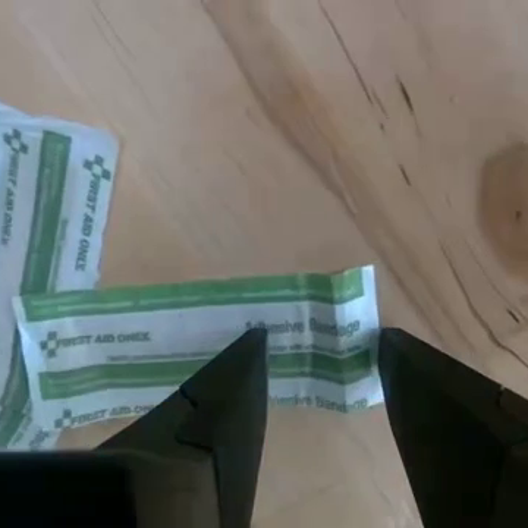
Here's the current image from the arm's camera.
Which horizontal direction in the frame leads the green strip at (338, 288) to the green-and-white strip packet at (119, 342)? left
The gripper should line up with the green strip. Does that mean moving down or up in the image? up
